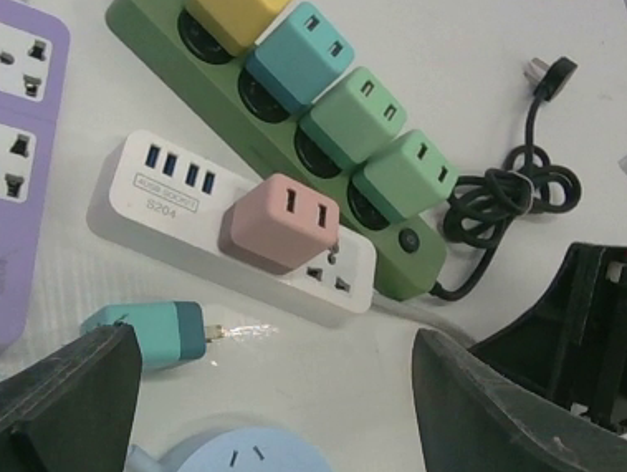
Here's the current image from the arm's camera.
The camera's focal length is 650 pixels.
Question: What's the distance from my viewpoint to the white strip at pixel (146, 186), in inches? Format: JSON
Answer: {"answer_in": 12.0}

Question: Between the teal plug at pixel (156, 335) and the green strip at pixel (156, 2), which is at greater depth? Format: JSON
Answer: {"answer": "green strip"}

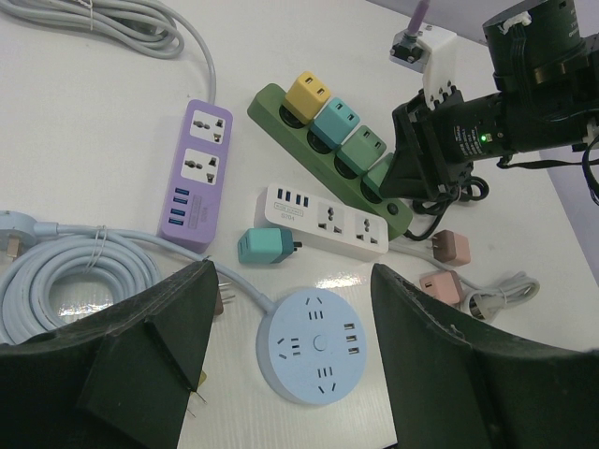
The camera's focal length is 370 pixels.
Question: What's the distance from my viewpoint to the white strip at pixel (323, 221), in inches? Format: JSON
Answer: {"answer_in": 15.8}

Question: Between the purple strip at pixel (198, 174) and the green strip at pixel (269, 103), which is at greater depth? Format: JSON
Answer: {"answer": "green strip"}

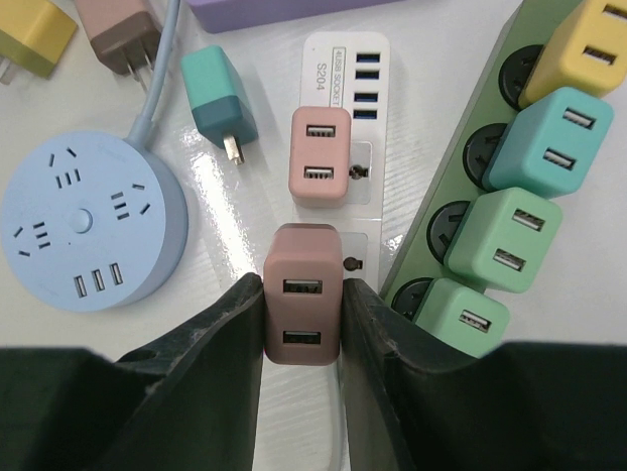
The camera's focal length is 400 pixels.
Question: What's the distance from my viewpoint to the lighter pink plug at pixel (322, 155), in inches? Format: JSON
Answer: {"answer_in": 6.6}

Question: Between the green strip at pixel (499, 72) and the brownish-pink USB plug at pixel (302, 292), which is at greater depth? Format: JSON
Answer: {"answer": "green strip"}

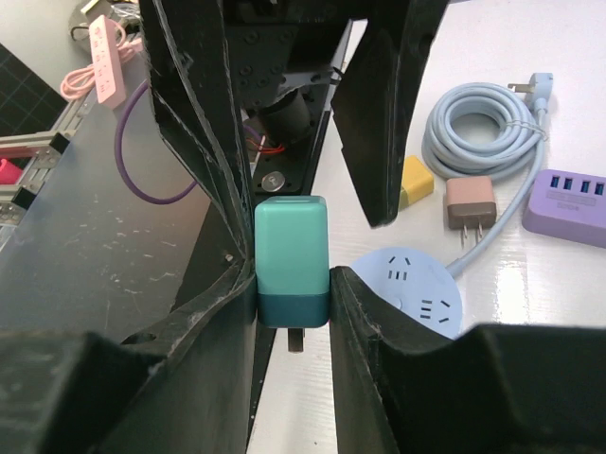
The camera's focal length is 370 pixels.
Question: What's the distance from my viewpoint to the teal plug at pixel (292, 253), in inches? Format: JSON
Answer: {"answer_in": 5.1}

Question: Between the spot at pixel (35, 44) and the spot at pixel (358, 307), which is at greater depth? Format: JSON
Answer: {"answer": "spot at pixel (35, 44)"}

